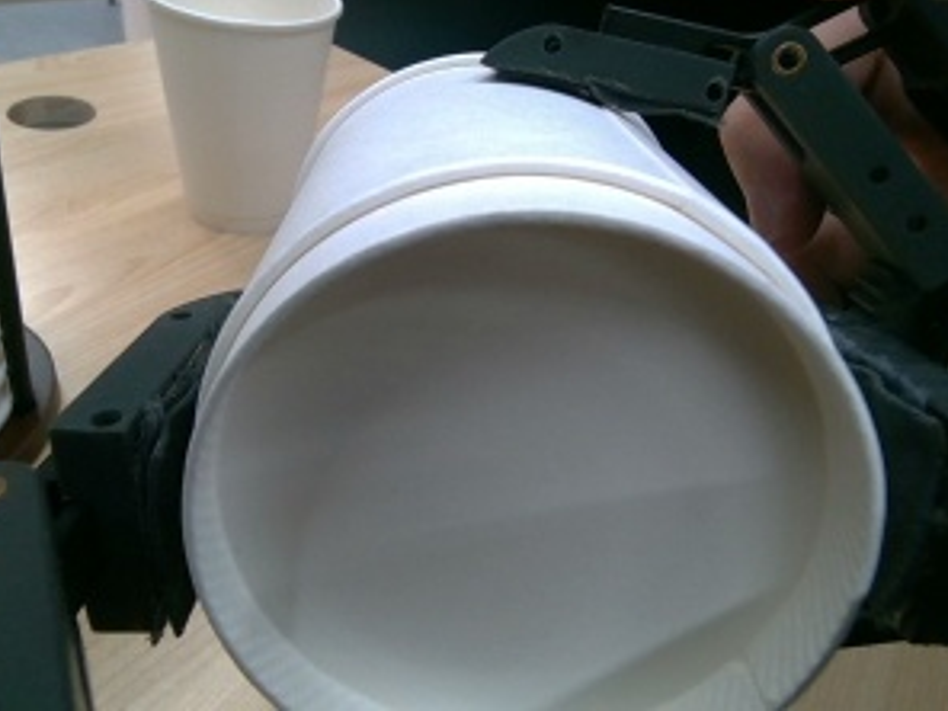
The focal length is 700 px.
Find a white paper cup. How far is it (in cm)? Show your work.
Position in the image: (536, 469)
Opposite edges: (207, 381), (854, 386)
Apparent size = sqrt((854 - 207)^2 + (386 - 381)^2) = 647 px
Physical size: about 6.3 cm
Distance from the camera = focal length * physical size / apparent size = 700 * 6.3 / 647 = 6.8 cm
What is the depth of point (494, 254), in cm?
6.5
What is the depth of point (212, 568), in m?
0.074
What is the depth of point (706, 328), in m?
0.068
